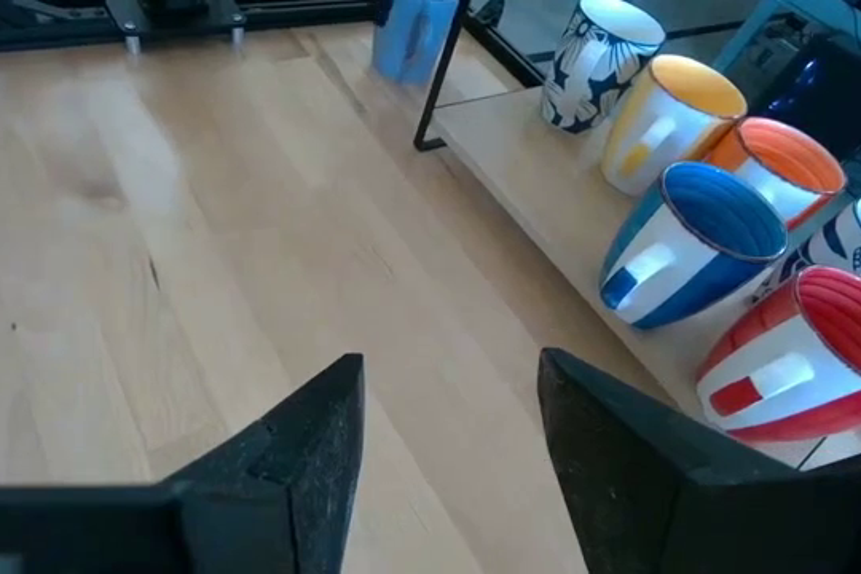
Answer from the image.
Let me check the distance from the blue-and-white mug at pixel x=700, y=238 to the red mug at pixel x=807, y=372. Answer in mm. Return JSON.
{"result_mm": 90}
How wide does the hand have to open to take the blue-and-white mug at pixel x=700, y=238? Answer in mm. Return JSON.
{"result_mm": 79}
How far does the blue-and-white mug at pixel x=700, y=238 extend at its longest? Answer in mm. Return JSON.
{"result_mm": 121}
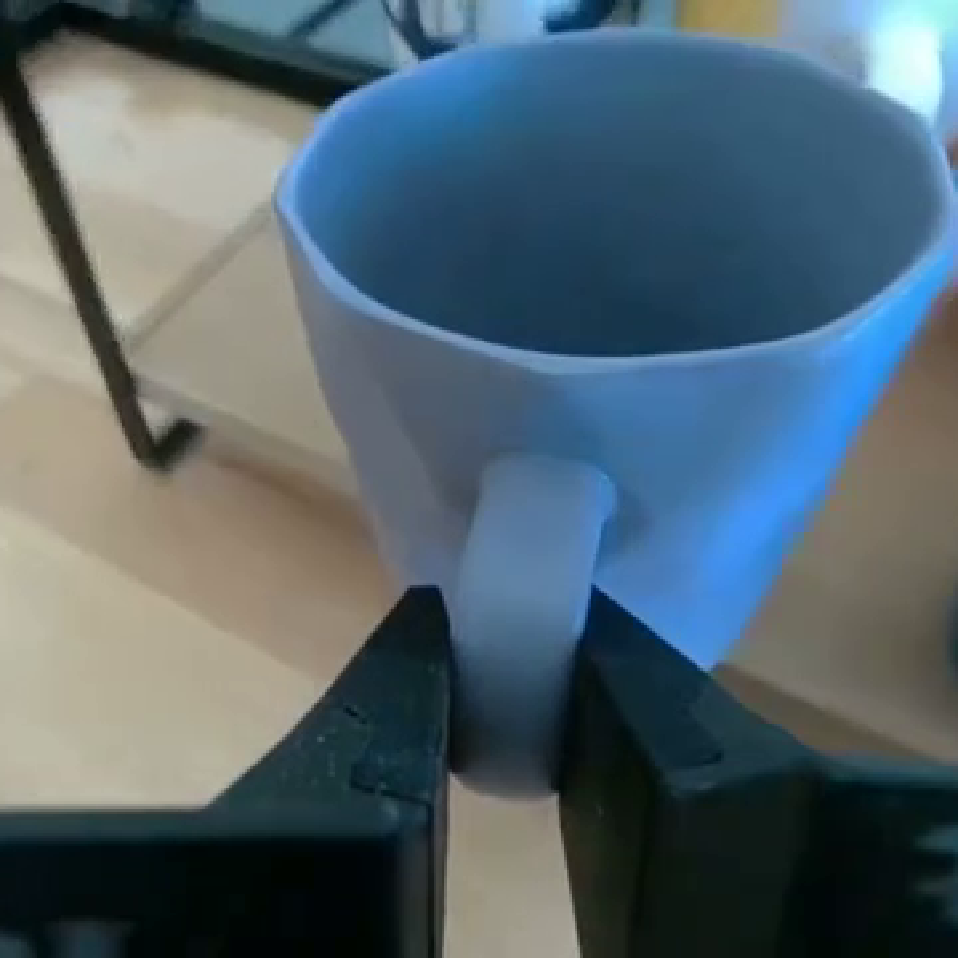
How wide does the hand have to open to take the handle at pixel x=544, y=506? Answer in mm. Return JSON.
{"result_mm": 13}
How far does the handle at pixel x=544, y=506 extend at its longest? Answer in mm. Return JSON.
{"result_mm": 37}
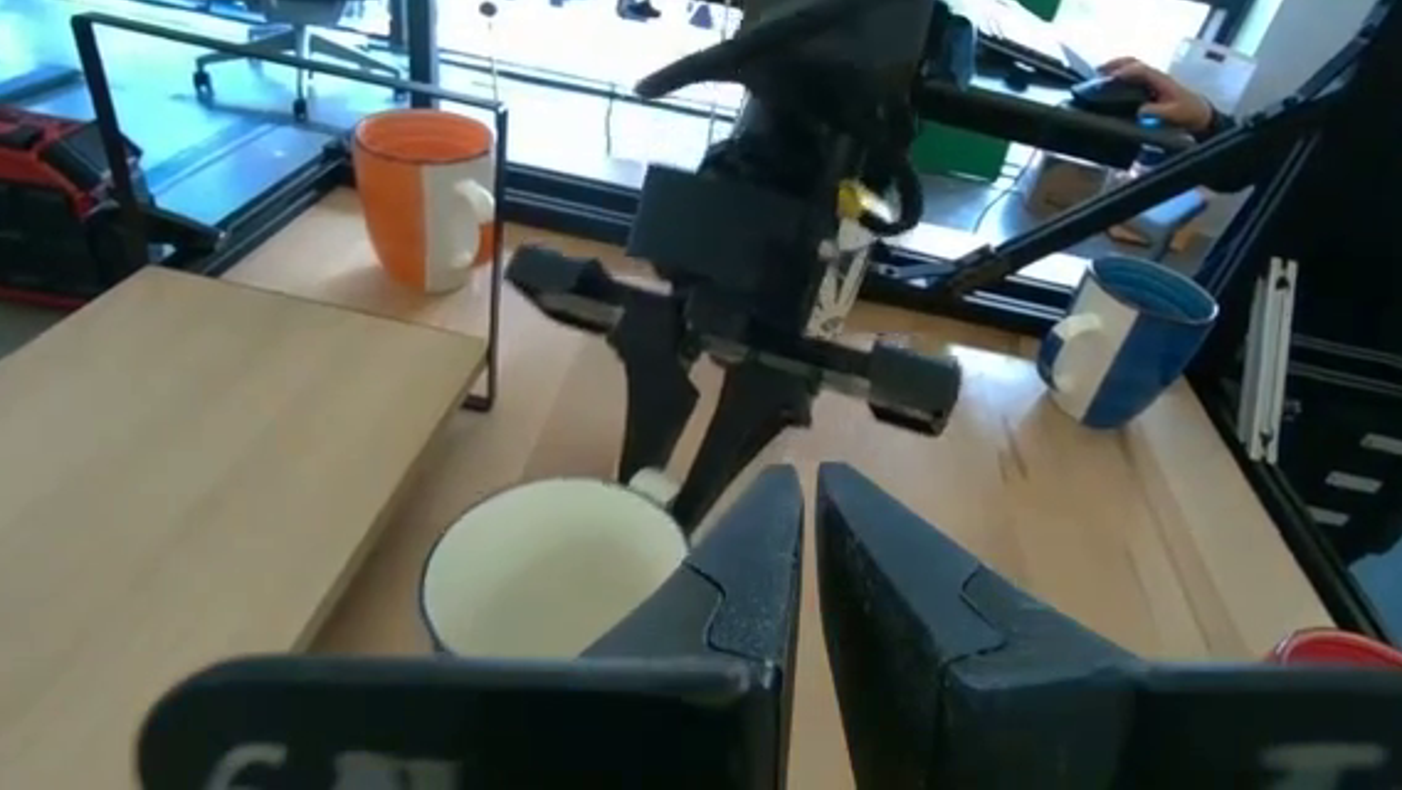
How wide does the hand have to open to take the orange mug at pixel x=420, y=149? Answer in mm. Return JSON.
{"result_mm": 84}
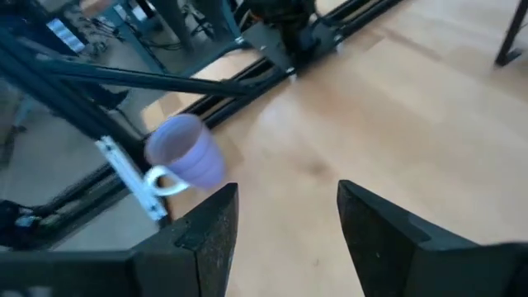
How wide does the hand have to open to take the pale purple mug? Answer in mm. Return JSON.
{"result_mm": 98}
